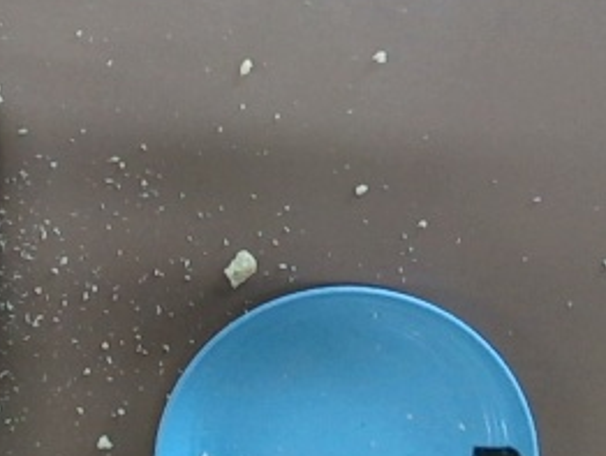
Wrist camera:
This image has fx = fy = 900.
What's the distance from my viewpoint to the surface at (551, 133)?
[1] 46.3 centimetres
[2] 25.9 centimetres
1
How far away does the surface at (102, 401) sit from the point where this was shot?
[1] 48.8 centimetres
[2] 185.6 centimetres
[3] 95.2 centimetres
1
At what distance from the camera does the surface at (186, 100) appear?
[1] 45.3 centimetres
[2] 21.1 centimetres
1
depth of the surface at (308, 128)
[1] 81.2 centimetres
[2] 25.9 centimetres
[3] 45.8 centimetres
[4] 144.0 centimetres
3
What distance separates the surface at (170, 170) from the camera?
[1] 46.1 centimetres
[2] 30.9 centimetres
1
